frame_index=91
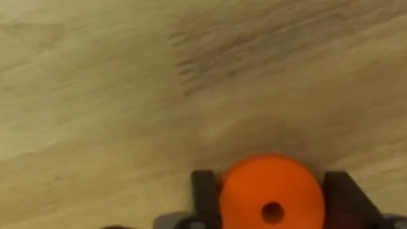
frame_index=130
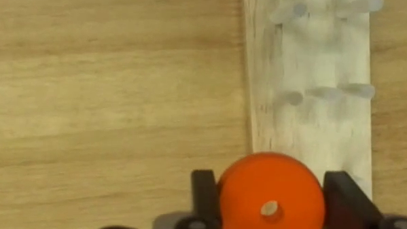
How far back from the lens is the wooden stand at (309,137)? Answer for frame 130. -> About 22.9 centimetres.
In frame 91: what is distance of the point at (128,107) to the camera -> 17.1 centimetres.
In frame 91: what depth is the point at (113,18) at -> 16.9 centimetres, roughly.
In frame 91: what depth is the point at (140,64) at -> 17.0 centimetres or so.
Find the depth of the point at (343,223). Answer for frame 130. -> About 14.8 centimetres from the camera.
